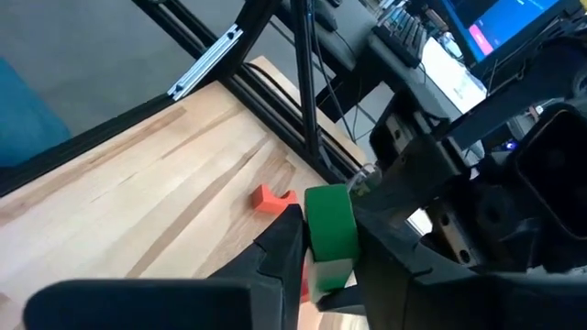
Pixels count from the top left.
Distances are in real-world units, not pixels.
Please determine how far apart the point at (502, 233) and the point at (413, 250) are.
Roughly 8.8 cm.
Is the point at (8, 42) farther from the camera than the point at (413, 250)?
Yes.
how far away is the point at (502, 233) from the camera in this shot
That's 13.0 cm.
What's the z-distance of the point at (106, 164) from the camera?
It's roughly 34.1 cm from the lens.
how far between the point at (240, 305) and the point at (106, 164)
roughly 37.5 cm
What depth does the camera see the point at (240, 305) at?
Around 3.5 cm.
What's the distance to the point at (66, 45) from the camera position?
Looks like 128.0 cm.
